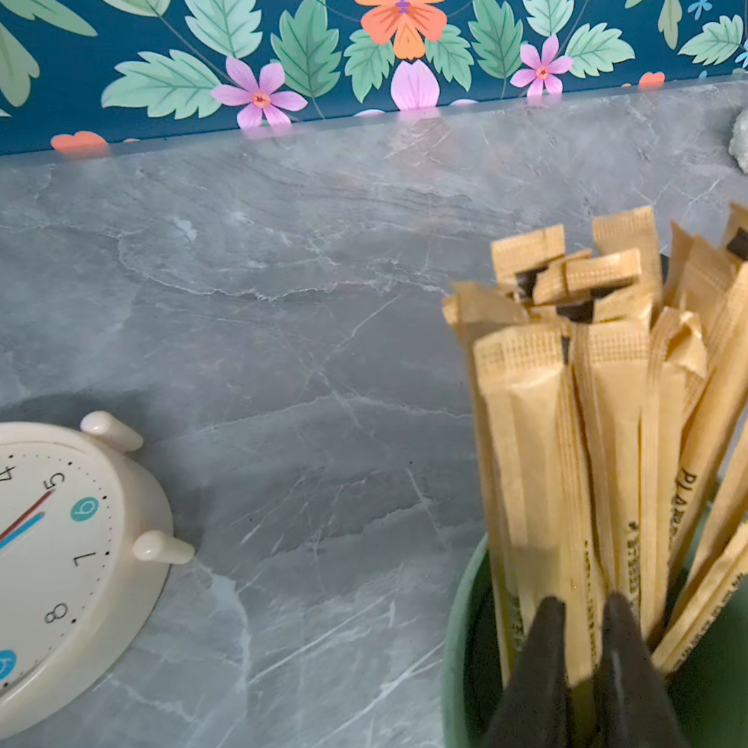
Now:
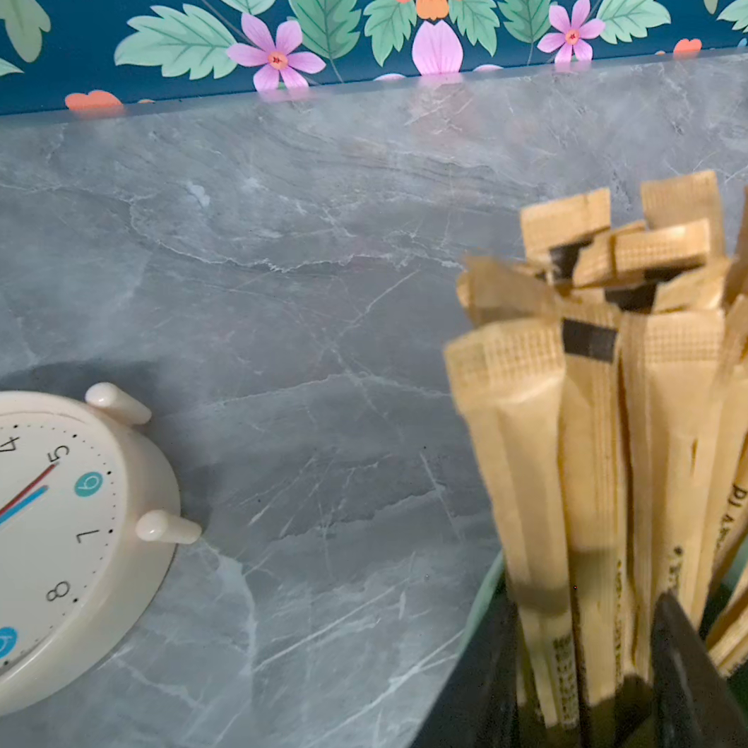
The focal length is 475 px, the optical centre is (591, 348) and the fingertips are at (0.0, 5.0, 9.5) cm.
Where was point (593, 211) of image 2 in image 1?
[550, 243]
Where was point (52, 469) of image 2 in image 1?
[48, 496]
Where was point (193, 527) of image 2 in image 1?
[187, 548]
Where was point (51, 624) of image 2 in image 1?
[50, 645]
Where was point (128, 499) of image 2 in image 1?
[124, 521]
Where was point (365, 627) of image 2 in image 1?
[357, 636]
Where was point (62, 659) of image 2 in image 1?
[60, 679]
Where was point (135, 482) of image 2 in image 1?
[131, 505]
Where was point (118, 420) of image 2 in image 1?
[112, 447]
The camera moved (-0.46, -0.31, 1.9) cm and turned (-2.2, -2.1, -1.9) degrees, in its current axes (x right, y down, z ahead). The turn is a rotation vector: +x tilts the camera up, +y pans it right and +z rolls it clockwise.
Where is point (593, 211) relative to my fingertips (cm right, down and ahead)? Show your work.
Same point in image 1: (550, 243)
Lens distortion: small
With the camera's turn undone = (550, 243) rotated by (2.2, 2.1, 1.9) degrees = (571, 223)
Parallax in x = 571 - 593 = -22 px
Pixels from centre = 571 - 591 = -20 px
Depth = (focal length · move right - pixels from centre · move ahead) / parallax = (475 · (-0.46) - (-20) · 1.9) / (-22) = (-218.5 - (-38)) / (-22) = -180.5 / (-22) = 8.2 cm
Right of the camera ≈ 0.0 cm
Down from the camera ≈ -2.2 cm
Offset = (right, down, depth) - fingertips = (0.0, -2.2, 8.2) - (0.0, 5.0, 9.5) = (0.0, -7.2, -1.3) cm
If I closed now, would that point be between the fingertips? no
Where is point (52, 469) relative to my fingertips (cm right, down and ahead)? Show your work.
Same point in image 1: (48, 496)
Lens distortion: small
With the camera's turn undone = (48, 496) rotated by (2.2, 2.1, 1.9) degrees = (88, 454)
Parallax in x = 88 - 52 = 36 px
Pixels from centre = 88 - 591 = -503 px
Depth = (focal length · move right - pixels from centre · move ahead) / parallax = (475 · (-0.46) - (-503) · 1.9) / 36 = (-218.5 - (-955.7)) / 36 = 737.2 / 36 = 20.5 cm
Right of the camera ≈ -23.3 cm
Down from the camera ≈ 4.9 cm
Offset = (right, down, depth) - fingertips = (-23.3, 4.9, 20.5) - (0.0, 5.0, 9.5) = (-23.3, -0.1, 11.0) cm
If I closed now, would that point be between the fingertips? no
